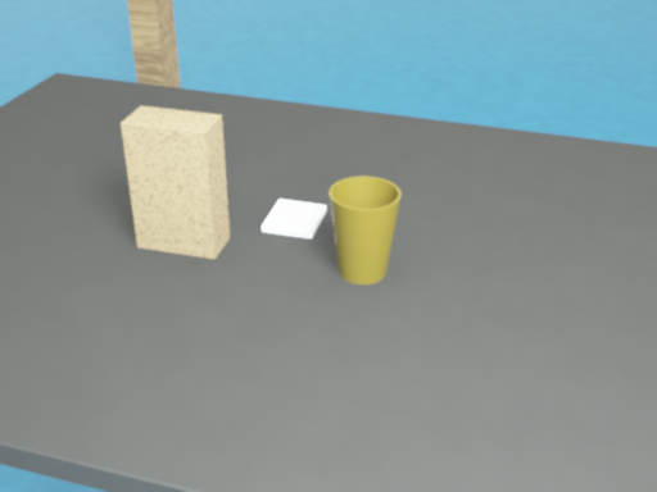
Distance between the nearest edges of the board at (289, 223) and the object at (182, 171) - 4.2 centimetres
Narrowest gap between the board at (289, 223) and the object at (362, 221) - 6.4 centimetres
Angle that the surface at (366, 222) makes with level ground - 83°
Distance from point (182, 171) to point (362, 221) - 21.0 centimetres
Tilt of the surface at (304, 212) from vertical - 90°
